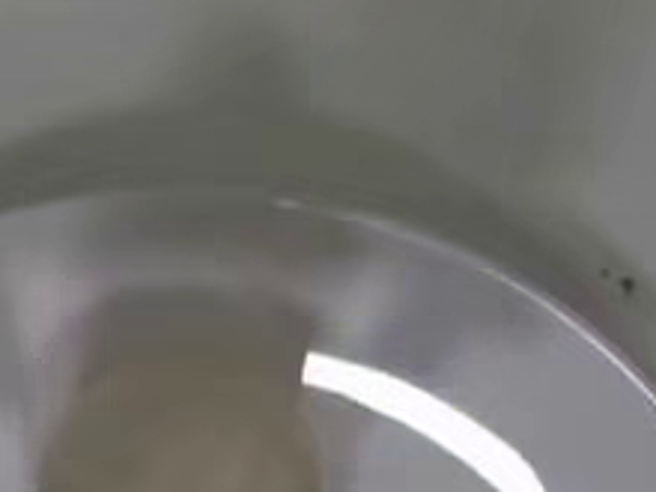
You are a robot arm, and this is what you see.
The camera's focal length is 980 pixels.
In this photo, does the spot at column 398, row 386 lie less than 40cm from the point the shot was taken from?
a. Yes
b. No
a
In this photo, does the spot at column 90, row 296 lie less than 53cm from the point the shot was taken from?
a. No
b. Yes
b
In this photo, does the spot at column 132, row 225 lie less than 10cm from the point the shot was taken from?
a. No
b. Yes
a
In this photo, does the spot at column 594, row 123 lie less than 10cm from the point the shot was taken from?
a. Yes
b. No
b
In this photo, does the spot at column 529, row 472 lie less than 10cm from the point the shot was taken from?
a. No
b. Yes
a
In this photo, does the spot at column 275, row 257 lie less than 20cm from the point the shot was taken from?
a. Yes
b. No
b
